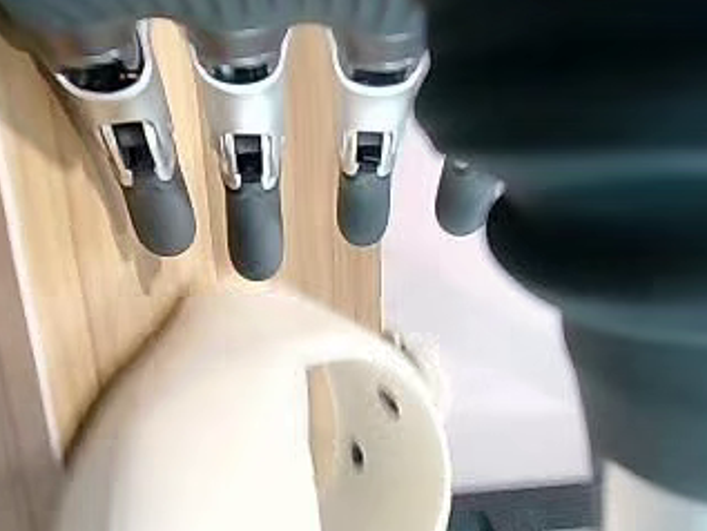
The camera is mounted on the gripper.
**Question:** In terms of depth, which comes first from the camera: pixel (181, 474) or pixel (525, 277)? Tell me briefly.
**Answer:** Pixel (525, 277).

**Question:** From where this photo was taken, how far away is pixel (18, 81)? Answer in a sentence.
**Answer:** It's roughly 0.086 m from the lens.

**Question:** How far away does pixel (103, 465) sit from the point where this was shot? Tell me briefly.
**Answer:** 0.096 m from the camera.

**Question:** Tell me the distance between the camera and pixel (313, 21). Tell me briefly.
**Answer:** Roughly 0.074 m.

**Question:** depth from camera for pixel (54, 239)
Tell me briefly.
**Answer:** About 0.098 m.

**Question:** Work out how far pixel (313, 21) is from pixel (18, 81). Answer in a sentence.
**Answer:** They're about 0.040 m apart.

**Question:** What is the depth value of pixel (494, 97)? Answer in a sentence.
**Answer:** The depth is 0.054 m.

